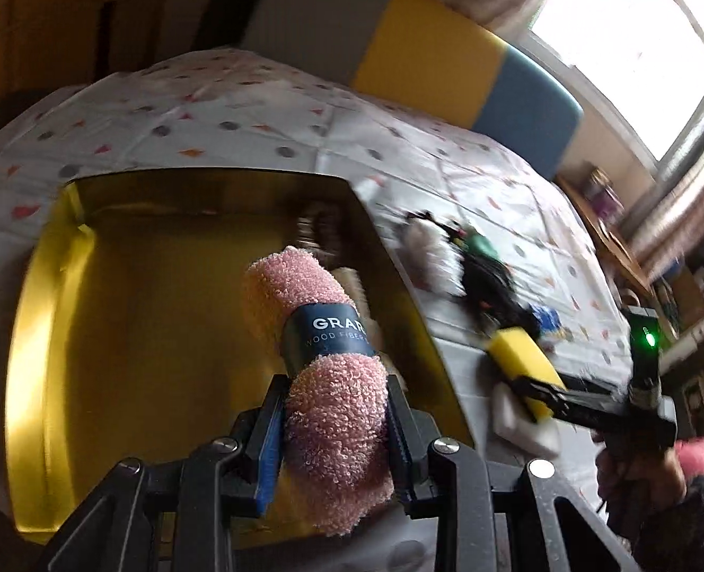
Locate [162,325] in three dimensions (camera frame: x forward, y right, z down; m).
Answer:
(0.208, -0.138, 0.028)

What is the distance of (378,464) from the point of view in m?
0.087

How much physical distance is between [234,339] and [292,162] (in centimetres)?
26.2

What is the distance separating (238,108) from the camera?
0.444 metres

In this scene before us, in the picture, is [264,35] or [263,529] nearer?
[263,529]

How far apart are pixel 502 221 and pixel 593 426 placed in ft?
1.485

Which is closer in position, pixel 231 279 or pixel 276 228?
pixel 231 279

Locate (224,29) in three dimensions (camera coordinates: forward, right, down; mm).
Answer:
(741, -390, -828)

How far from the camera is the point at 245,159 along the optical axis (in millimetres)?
367

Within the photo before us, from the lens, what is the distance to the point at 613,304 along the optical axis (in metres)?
0.583

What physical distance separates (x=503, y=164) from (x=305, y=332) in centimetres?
80.4

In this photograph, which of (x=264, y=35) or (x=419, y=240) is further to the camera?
(x=264, y=35)

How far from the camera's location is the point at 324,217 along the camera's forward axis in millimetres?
318

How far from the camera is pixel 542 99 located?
808 mm

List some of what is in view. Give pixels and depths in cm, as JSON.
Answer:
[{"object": "rolled pink cloth", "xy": [325, 350], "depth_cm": 11.2}, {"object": "sponge", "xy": [522, 356], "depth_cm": 28.6}, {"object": "open gold-lined box", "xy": [140, 308], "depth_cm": 20.8}]

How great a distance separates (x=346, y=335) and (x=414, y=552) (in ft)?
0.589

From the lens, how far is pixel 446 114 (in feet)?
2.861

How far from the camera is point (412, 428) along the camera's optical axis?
0.083m
